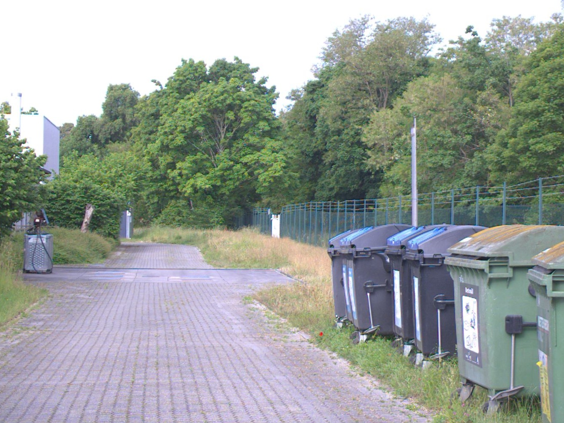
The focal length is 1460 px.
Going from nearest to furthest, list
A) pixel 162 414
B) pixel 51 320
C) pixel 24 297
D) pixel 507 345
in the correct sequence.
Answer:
1. pixel 507 345
2. pixel 162 414
3. pixel 51 320
4. pixel 24 297

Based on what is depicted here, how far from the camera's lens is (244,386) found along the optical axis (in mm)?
13379

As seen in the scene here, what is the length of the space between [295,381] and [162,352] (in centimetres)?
327

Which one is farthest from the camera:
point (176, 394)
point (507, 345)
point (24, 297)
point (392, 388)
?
point (24, 297)

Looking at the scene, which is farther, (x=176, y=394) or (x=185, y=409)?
(x=176, y=394)

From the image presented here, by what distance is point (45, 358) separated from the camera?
16.2 m

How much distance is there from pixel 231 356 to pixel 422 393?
182 inches

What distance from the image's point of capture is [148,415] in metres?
11.2

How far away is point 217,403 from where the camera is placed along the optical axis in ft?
38.9

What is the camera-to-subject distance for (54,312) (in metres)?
25.1

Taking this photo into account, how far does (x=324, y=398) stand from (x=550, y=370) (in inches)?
170

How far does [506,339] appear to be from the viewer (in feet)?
33.6

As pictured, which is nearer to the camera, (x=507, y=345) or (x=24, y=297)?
(x=507, y=345)

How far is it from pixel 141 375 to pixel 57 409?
2903 millimetres

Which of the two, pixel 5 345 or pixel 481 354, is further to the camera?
pixel 5 345

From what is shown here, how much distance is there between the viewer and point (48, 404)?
1192 centimetres

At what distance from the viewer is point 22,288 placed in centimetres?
2840

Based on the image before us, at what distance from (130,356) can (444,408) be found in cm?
593

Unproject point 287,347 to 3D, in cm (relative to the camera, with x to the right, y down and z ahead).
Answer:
(7, 171, 1856)

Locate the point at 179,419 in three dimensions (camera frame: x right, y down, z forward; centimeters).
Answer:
(-76, 153, 1088)

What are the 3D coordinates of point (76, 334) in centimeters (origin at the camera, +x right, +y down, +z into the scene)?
(-287, 170, 2054)

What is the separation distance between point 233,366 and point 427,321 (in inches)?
87.0

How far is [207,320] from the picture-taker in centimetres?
2389
